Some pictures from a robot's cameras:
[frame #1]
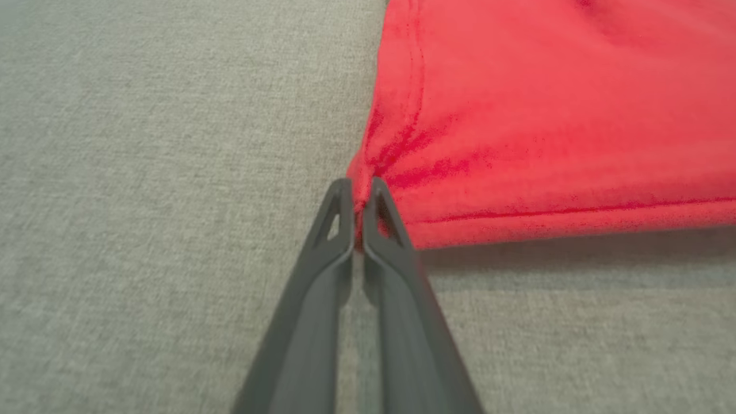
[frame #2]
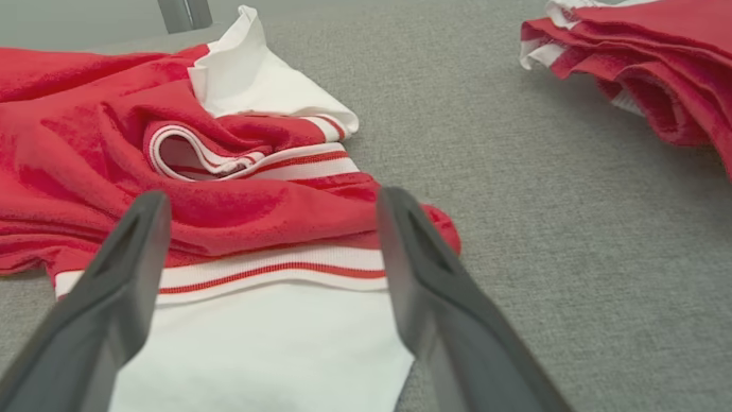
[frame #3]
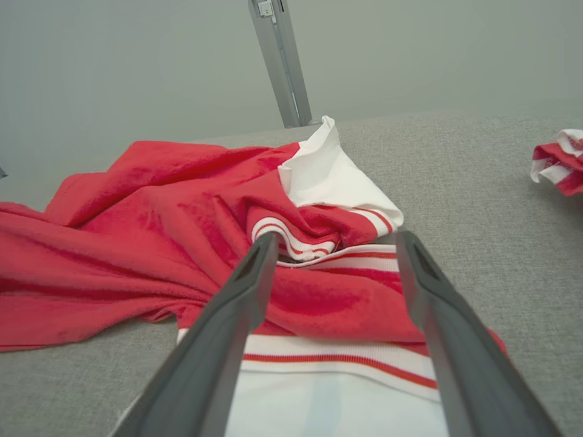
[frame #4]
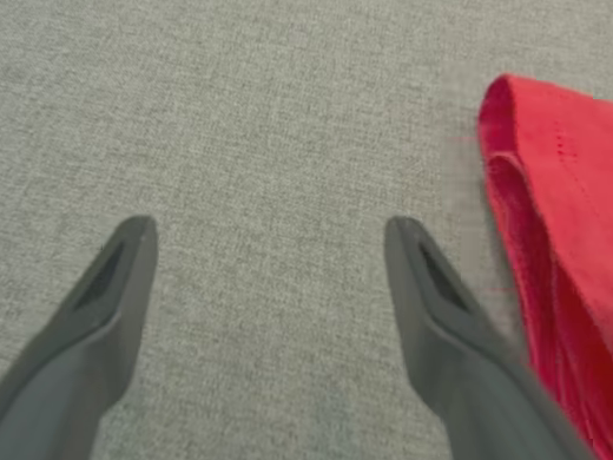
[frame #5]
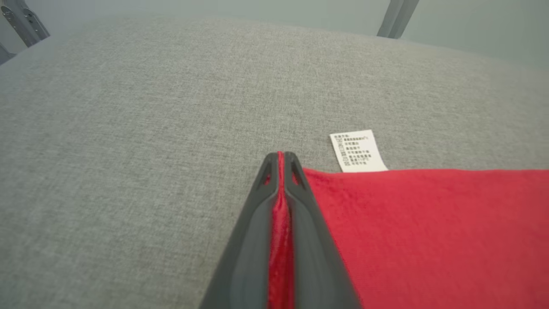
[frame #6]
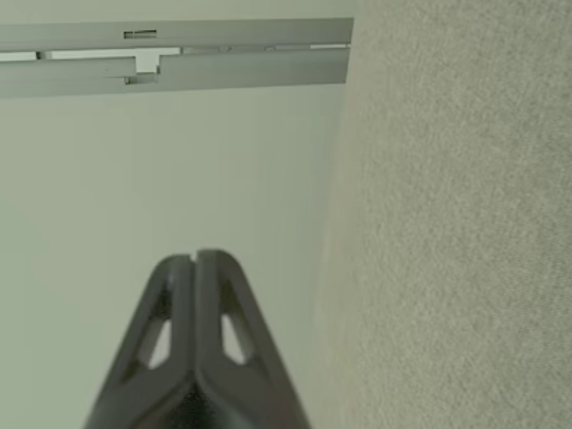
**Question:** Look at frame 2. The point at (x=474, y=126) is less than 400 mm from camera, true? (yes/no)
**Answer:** Yes.

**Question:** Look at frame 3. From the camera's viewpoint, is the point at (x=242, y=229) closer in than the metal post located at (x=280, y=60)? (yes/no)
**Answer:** Yes.

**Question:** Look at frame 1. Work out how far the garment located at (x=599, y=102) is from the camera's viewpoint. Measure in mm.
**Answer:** I'd say 155 mm.

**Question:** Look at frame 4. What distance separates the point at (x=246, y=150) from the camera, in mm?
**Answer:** Its depth is about 174 mm.

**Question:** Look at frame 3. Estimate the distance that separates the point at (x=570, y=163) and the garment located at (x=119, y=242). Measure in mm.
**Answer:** roughly 312 mm

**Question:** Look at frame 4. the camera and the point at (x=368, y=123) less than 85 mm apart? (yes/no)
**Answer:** No.

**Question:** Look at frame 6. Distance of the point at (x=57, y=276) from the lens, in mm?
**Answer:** Its depth is about 834 mm.

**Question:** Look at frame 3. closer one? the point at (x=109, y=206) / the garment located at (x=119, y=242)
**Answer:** The garment located at (x=119, y=242) is closest.

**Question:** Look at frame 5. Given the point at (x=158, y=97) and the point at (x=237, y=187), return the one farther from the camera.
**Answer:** The farther one is the point at (x=158, y=97).

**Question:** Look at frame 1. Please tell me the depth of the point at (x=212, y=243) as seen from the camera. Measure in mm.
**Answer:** Around 125 mm.

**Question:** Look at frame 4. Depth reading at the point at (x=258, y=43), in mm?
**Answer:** I'd say 202 mm.

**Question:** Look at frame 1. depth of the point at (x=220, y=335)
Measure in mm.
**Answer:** I'd say 110 mm.

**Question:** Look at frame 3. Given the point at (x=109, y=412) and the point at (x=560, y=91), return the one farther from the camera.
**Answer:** The point at (x=560, y=91) is the more distant one.

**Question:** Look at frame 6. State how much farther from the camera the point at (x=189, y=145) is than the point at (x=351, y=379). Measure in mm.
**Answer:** I'd say 365 mm.

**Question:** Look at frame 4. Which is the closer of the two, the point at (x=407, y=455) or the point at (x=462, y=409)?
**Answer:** The point at (x=462, y=409) is nearer the lens.

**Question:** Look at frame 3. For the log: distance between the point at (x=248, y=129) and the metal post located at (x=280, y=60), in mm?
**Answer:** It comes to 187 mm.

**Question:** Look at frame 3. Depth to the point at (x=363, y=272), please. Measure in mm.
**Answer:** It's about 167 mm away.

